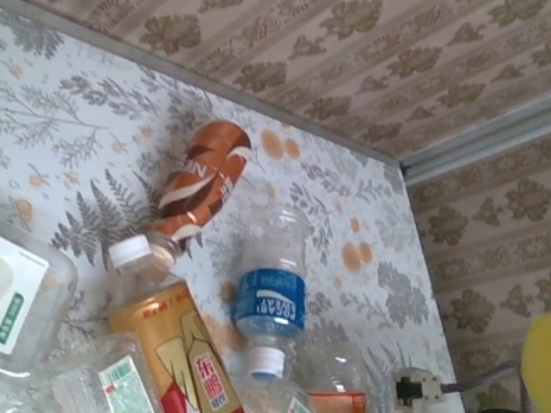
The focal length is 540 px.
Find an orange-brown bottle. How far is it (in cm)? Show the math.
Position in the image: (202, 181)
Opposite edges: (170, 176), (220, 207)
Size in pixels = √((220 − 170)² + (207 − 176)²) = 59 px
Actual size ≈ 5.2 cm
Depth = focal length × actual size ÷ size in pixels = 540 × 5.2 ÷ 59 = 47.6 cm
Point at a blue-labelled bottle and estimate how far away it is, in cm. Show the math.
Position in the image: (270, 299)
Opposite edges: (238, 289), (304, 292)
Size in pixels = √((304 − 238)² + (292 − 289)²) = 66 px
Actual size ≈ 6.2 cm
Depth = focal length × actual size ÷ size in pixels = 540 × 6.2 ÷ 66 = 50.7 cm
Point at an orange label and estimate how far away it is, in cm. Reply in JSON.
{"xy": [338, 410], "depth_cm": 49.1}
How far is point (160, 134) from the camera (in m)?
0.537
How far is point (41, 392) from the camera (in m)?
0.335
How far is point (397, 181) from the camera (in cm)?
88.7
